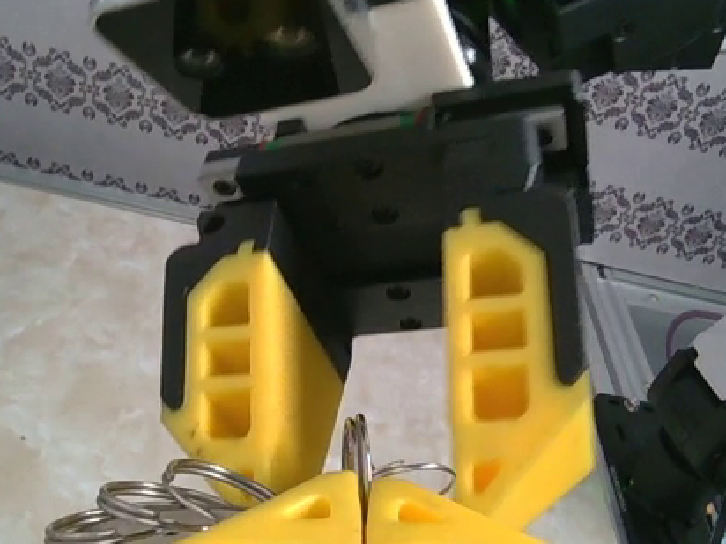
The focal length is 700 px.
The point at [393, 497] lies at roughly 8.5 centimetres from the camera.
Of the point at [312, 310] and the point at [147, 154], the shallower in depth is the point at [312, 310].
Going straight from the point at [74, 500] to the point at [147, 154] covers 41.2 centimetres.
